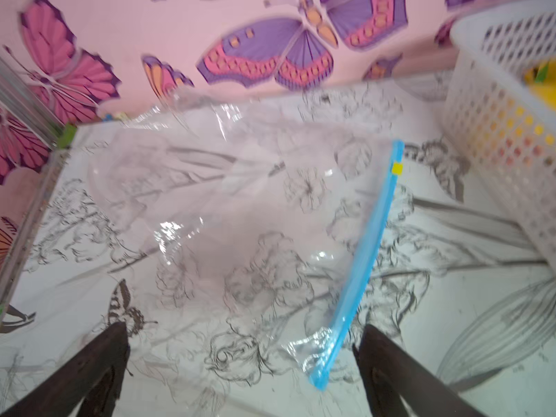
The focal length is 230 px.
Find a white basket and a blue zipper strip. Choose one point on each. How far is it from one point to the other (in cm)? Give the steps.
White basket: at (485, 133), depth ≈ 23.4 cm
Blue zipper strip: at (369, 242), depth ≈ 24.7 cm
Offset in the image plane ≈ 15.1 cm
Depth offset = 24.7 - 23.4 = 1.3 cm
Straight-line distance = sqrt(offset in the image plane^2 + depth offset^2) = sqrt(15.1^2 + 1.3^2) = 15.2 cm
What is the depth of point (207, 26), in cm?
32.3
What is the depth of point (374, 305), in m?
0.221
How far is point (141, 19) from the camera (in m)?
0.311
